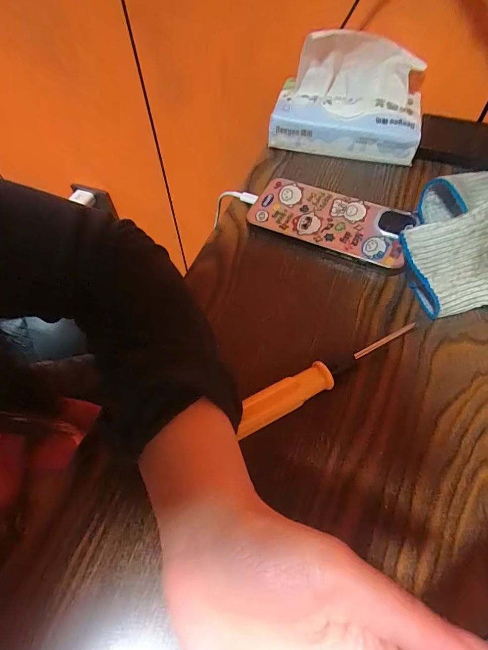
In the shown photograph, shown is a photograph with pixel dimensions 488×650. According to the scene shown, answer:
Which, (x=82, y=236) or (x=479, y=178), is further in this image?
(x=479, y=178)

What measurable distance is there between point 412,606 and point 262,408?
0.406 ft

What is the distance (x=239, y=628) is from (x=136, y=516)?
0.10 m

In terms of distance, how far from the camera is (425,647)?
11.4 cm

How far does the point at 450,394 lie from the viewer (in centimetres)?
24.3

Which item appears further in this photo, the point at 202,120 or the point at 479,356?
the point at 479,356

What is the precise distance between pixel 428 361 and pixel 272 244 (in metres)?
0.16

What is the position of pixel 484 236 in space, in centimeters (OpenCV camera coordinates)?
(16.4, -6.1, 24.6)

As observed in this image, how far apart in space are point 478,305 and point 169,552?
0.840 feet

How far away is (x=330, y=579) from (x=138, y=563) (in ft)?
0.41

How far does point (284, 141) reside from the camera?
37.0cm

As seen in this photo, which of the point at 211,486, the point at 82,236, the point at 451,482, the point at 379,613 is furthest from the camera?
the point at 82,236

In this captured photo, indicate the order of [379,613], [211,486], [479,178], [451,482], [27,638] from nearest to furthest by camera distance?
[379,613]
[211,486]
[27,638]
[451,482]
[479,178]

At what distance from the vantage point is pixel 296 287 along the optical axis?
303 millimetres

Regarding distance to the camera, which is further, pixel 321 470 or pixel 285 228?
pixel 285 228

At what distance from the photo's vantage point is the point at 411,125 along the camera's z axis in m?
0.33

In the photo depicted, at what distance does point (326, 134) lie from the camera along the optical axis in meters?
0.35

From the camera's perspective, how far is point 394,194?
35.6 cm

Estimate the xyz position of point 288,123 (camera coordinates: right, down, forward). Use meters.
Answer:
(0.044, -0.201, 0.360)

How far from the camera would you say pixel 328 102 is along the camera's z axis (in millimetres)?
341

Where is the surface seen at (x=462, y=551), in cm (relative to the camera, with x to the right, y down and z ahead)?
(11.9, 12.4, 19.7)

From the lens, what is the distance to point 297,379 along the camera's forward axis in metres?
0.23

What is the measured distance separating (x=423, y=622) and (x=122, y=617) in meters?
0.15
